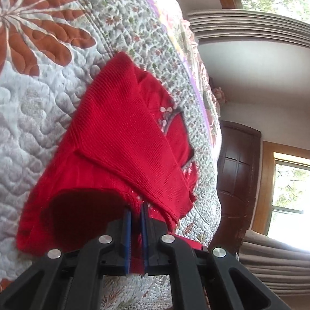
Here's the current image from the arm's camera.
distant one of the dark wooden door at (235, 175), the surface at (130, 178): dark wooden door at (235, 175)
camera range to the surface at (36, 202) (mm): 149
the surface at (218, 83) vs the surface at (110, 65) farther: surface at (218, 83)
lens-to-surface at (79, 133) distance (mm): 189
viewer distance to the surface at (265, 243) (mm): 1011
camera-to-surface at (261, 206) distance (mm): 1313
